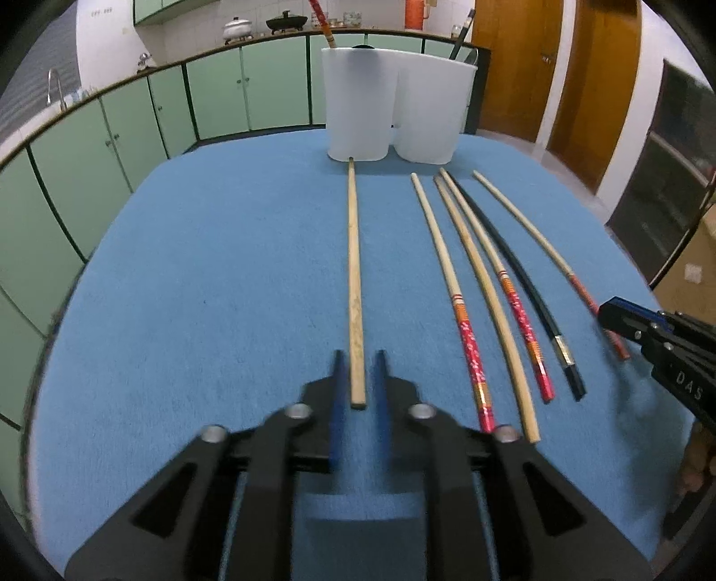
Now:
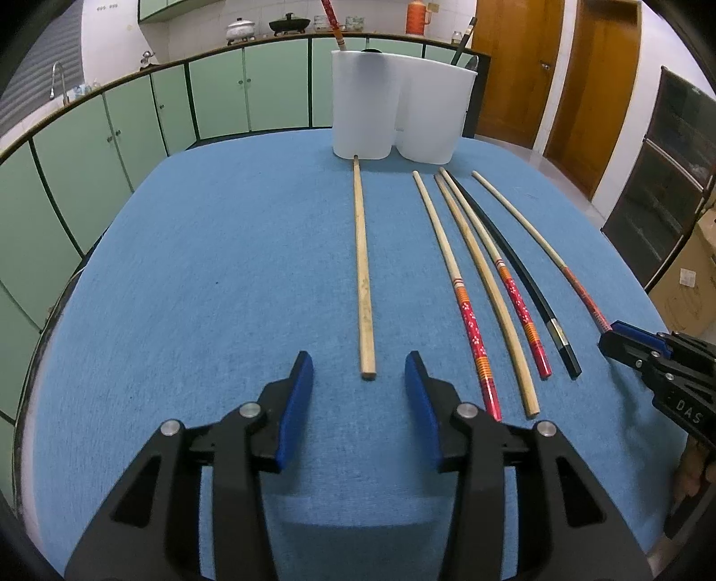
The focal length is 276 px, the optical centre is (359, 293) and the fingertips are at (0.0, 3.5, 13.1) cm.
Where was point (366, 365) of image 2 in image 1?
[356, 396]
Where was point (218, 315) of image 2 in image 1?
[210, 338]
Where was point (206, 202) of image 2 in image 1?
[199, 211]
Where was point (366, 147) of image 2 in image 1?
[362, 148]
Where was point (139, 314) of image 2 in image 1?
[135, 334]
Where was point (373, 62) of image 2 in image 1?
[366, 58]
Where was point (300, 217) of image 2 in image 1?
[293, 227]
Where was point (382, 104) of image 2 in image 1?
[378, 102]
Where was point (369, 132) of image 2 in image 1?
[365, 132]
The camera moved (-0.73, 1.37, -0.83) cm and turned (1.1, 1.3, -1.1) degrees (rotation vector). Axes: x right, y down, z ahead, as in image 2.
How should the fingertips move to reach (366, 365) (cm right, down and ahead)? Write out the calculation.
In image 1: (356, 396)
Lens distortion: small
With the camera's turn undone = (356, 396) rotated by (-1.1, -1.3, 1.1) degrees = (348, 402)
Parallax in y = 402 - 365 = 37 px
Pixels from centre = 402 - 293 = 109 px
Depth = (focal length × move down - pixels from centre × move ahead) / parallax = (276 × 1.37 - 109 × (-0.83)) / 37 = (378.12 - (-90.47)) / 37 = 468.59 / 37 = 12.7 cm
Right of the camera = (x - centre x) × depth / focal length = (366 - 359) × 12.7 / 276 = 0.3 cm
Down from the camera = (y - centre y) × depth / focal length = (365 - 293) × 12.7 / 276 = 3.3 cm
Offset = (right, down, depth) - fingertips = (0.3, 3.3, 12.7) - (0.0, 3.5, 13.1) = (0.3, -0.2, -0.4) cm
If I closed now, would that point be between the fingertips? yes
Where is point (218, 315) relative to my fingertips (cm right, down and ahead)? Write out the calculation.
In image 1: (210, 338)
Lens distortion: too large to triangulate
Estimated depth ≈ 14.3 cm
Right of the camera ≈ -8.1 cm
Down from the camera ≈ 1.2 cm
Offset = (right, down, depth) - fingertips = (-8.1, 1.2, 14.3) - (0.0, 3.5, 13.1) = (-8.1, -2.3, 1.2) cm
If I closed now, would that point be between the fingertips? no
